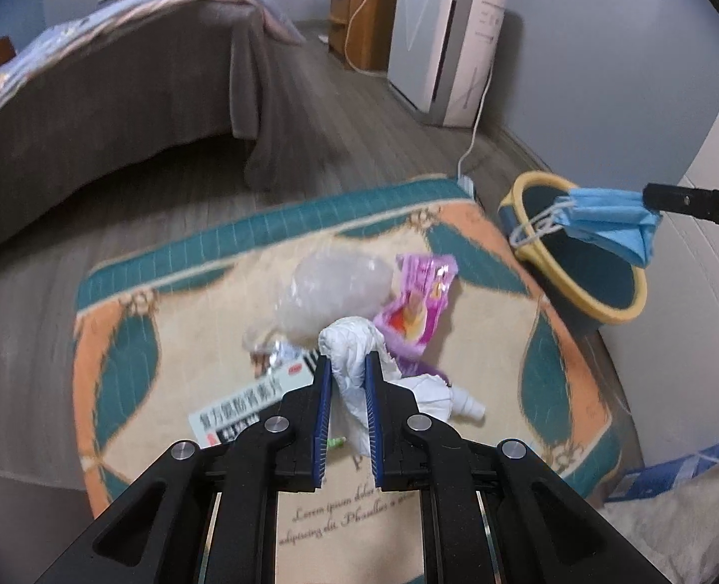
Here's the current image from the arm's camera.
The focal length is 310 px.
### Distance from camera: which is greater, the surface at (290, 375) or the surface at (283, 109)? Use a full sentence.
Of the surface at (290, 375) and the surface at (283, 109), the more distant from the viewpoint is the surface at (283, 109).

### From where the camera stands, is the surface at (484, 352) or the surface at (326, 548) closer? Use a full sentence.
For the surface at (484, 352) versus the surface at (326, 548), closer to the camera is the surface at (326, 548).

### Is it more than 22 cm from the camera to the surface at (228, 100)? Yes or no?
Yes.

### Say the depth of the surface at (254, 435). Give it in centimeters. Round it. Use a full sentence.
The distance between the lens and the surface at (254, 435) is 7 cm.

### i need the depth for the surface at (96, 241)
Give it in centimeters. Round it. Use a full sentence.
The z-distance from the camera to the surface at (96, 241) is 58 cm.

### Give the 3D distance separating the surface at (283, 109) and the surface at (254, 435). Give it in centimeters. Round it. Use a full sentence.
The estimated distance from the surface at (254, 435) to the surface at (283, 109) is 82 cm.

